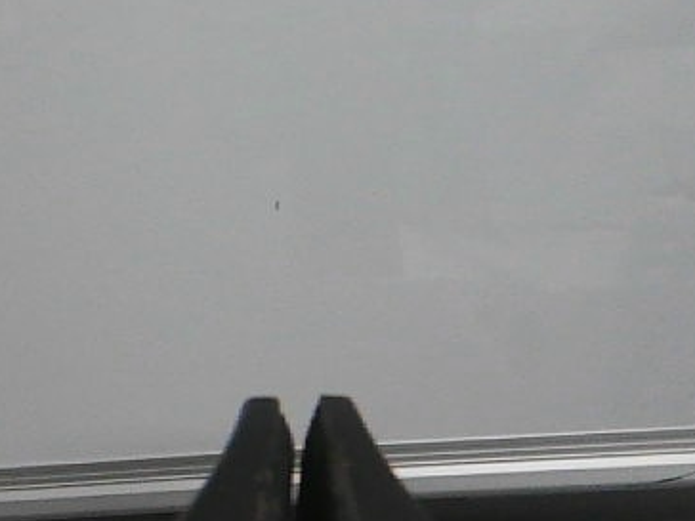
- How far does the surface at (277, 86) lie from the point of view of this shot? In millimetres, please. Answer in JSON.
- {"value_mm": 263}
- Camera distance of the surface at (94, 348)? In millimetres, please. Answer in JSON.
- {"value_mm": 296}
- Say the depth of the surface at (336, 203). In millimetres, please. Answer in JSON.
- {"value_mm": 277}
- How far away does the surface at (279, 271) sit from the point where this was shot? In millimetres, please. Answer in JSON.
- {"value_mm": 285}
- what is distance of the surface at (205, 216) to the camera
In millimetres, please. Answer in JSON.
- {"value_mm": 278}
